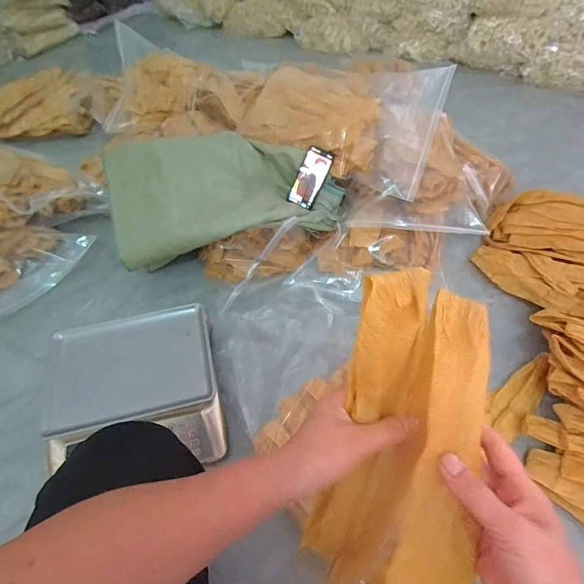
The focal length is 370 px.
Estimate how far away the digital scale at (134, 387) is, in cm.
80.0
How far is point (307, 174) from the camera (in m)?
1.000
